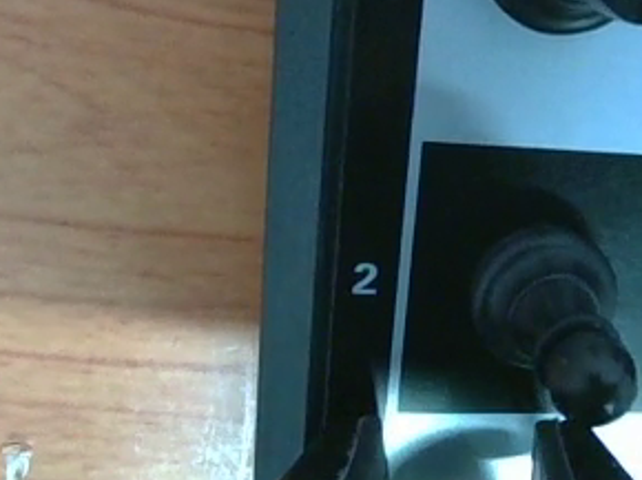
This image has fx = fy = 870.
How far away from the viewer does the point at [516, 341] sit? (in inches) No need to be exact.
3 inches.
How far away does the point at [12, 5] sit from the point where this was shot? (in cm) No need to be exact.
10 centimetres.
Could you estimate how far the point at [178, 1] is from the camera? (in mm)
98 millimetres.
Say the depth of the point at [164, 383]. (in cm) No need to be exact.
12 centimetres.
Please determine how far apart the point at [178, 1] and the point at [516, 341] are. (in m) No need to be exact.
0.05 metres.
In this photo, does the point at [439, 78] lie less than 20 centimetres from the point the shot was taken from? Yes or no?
Yes.
